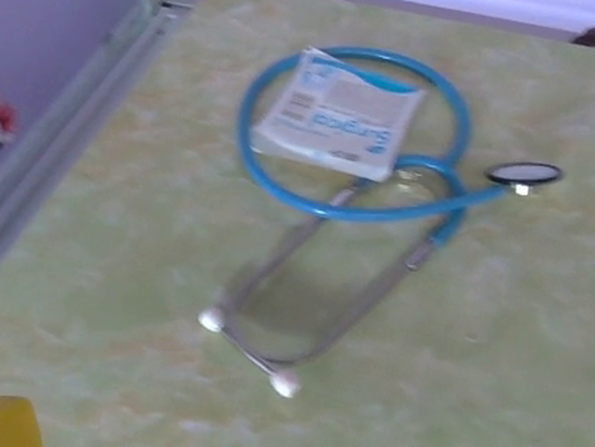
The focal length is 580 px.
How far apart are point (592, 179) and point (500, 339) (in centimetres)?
14.5

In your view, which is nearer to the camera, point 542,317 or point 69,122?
point 542,317

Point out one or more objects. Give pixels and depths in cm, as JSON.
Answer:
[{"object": "small packet", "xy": [342, 122], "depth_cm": 39.3}]

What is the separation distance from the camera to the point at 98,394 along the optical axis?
0.956 feet

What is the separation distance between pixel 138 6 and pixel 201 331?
0.364 metres

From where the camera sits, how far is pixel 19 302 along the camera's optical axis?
1.060 feet

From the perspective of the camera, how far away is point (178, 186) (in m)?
0.373

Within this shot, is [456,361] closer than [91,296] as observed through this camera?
Yes

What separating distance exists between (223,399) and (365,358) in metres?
0.076

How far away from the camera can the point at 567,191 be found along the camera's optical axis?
37.1 centimetres

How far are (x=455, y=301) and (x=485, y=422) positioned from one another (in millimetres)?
68

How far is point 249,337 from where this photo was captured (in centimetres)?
30.9

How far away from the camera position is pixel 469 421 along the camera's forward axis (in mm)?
282

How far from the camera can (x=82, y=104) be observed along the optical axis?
454 millimetres

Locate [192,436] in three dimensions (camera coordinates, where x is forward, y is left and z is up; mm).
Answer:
(279, 50, -102)

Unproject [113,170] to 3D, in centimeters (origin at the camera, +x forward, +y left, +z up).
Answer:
(38.2, 12.1, 3.5)

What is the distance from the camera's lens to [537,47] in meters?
0.464

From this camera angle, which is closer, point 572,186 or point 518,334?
point 518,334
